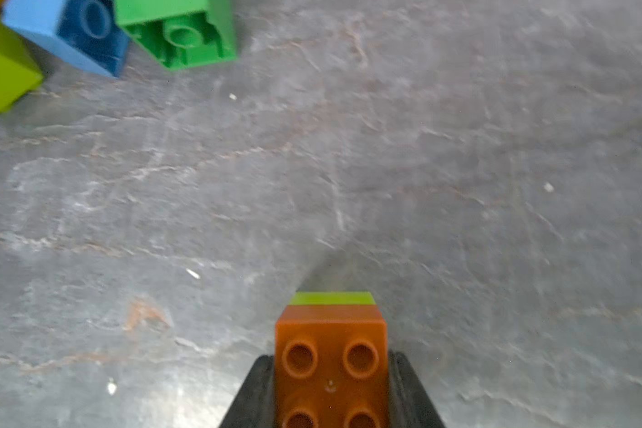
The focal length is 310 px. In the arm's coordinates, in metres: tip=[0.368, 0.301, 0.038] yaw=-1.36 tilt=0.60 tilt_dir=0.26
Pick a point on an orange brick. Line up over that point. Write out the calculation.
Orange brick: at (330, 389)
Where the gripper would land: (331, 370)
Offset right in the picture ≈ 0.000 m
Offset up in the picture ≈ 0.001 m
Picture right, in the arm's axes = (cos(yaw), sin(yaw)) = (cos(-1.36), sin(-1.36)) = (0.209, -0.978)
Picture up, in the arm's axes = (-sin(yaw), cos(yaw)) = (0.978, 0.209)
Move = offset right × picture right + offset up × picture up = 0.000 × (0.209, -0.978) + 0.001 × (0.978, 0.209) = (0.001, 0.000) m
New position = tip + move = (0.368, 0.301) + (0.001, 0.000) = (0.369, 0.301) m
Distance to move = √(0.001² + 0.000²) = 0.001 m
Lined up before the move (within 0.02 m)? 0.001 < 0.02, so yes
